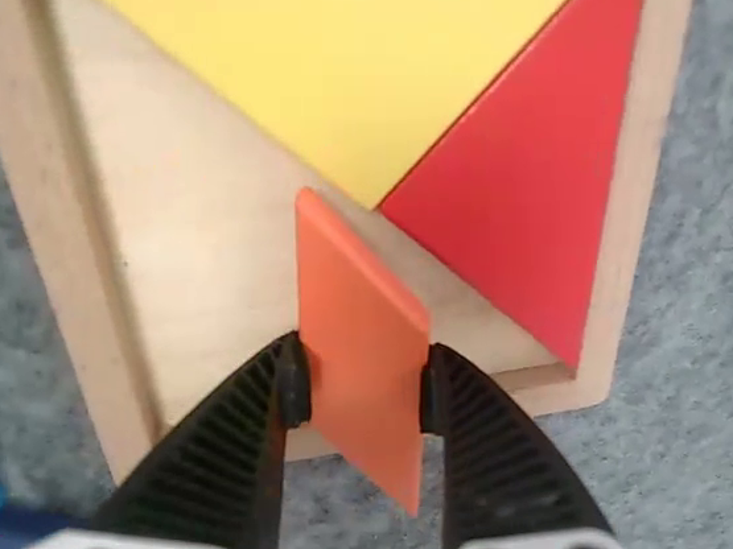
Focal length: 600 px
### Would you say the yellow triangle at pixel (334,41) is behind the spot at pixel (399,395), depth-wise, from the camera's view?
No

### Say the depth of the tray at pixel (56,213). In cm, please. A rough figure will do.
~11 cm

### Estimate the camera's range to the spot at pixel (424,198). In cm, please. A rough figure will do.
~12 cm

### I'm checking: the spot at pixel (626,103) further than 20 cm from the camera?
No

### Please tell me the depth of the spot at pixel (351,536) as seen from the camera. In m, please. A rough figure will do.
~0.19 m

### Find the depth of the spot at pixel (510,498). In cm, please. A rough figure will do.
~9 cm

